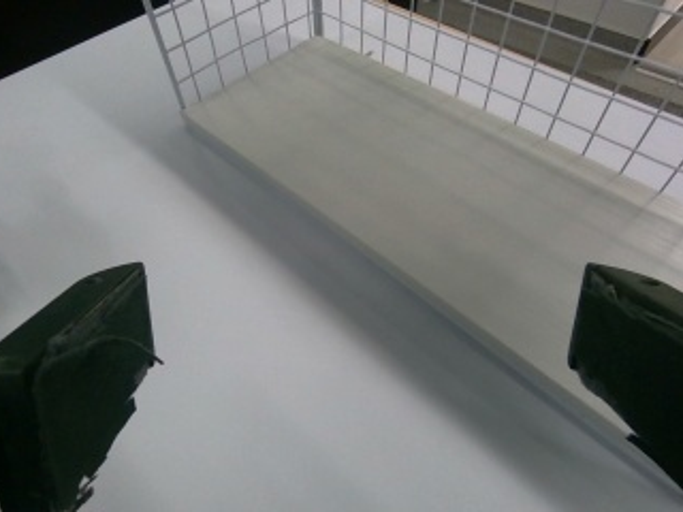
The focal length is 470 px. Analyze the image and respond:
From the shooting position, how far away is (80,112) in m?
0.390

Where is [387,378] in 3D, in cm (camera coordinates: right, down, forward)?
(2.4, 6.4, 24.5)

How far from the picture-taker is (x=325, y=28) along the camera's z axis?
17.45 inches

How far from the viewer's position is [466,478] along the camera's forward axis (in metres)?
0.216

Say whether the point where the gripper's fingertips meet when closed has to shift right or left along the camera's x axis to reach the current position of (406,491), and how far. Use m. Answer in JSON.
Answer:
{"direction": "right", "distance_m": 0.026}

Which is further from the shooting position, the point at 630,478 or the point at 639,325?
the point at 630,478

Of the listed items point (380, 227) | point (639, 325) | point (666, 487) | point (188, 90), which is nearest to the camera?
point (639, 325)

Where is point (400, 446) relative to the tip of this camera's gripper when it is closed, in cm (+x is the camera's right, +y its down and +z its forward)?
(2.5, 8.6, 11.2)

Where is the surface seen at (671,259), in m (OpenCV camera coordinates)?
(0.183, 0.002, 0.264)

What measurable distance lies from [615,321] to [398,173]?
0.240 metres

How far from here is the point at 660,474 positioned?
21.3 cm

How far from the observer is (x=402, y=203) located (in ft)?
0.968

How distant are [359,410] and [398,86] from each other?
0.831ft

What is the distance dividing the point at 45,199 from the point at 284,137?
0.597 feet

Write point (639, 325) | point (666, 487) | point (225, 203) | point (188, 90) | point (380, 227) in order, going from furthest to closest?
point (188, 90) > point (225, 203) > point (380, 227) > point (666, 487) > point (639, 325)

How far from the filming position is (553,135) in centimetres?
34.1

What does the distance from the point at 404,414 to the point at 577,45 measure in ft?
5.417

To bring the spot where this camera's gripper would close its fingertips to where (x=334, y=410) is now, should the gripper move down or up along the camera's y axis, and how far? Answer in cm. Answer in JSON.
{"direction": "down", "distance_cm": 7.2}

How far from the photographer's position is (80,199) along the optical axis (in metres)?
0.329

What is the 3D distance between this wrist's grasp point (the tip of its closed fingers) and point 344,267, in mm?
174

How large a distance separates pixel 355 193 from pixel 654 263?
174mm

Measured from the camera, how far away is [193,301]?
0.907 ft

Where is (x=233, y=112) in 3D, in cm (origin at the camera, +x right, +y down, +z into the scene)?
(-8.4, -11.2, 35.7)

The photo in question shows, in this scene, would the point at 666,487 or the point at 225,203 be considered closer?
the point at 666,487

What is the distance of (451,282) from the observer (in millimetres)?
260

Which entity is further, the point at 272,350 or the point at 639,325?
the point at 272,350

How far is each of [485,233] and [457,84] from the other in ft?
0.456
